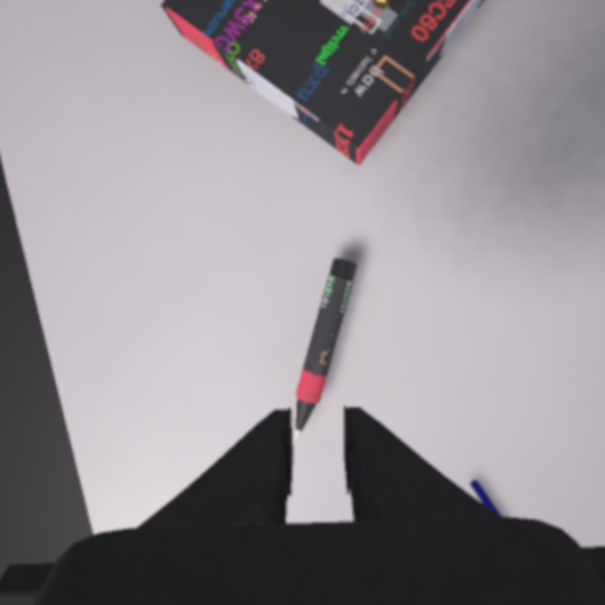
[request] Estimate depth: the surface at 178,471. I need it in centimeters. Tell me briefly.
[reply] 26.5cm from the camera.
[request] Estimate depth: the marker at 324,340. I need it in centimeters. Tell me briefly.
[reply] 23.9cm from the camera.
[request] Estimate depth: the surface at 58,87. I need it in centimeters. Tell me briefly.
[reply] 26.7cm from the camera.
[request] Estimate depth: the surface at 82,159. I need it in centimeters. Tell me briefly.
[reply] 26.6cm from the camera.
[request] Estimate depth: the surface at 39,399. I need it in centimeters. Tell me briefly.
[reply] 116.8cm from the camera.
